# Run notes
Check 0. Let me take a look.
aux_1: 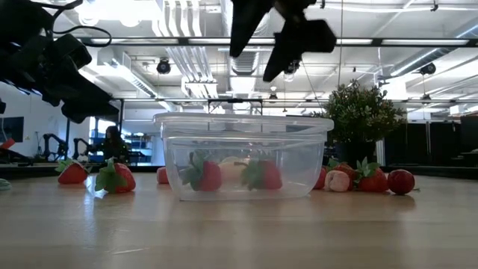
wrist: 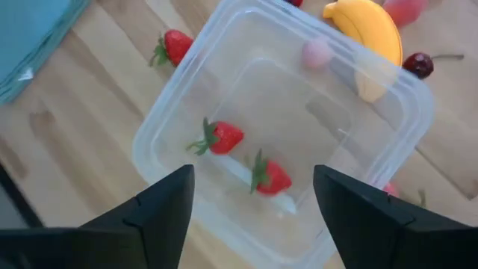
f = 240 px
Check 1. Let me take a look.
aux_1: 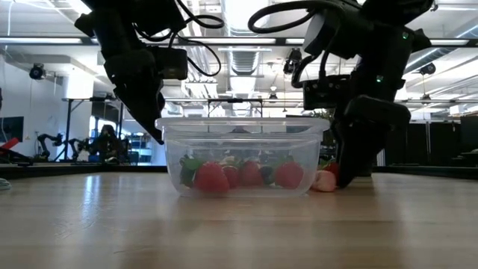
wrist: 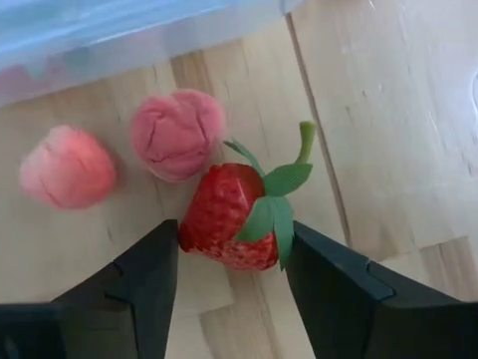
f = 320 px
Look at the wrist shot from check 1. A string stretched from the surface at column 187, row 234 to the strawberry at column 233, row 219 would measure 0.016m.
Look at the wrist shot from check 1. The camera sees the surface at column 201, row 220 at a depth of 0.094m.
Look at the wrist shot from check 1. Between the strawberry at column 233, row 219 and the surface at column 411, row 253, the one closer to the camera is the strawberry at column 233, row 219.
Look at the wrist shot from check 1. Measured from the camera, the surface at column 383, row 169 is 0.122m away.
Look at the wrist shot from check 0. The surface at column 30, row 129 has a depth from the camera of 0.302m.
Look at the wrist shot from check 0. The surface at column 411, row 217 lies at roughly 0.062m from the camera.
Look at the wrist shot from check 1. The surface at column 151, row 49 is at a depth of 0.110m.
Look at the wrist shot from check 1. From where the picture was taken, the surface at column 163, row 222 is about 0.102m away.
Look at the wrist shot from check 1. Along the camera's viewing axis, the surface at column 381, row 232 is 0.122m out.
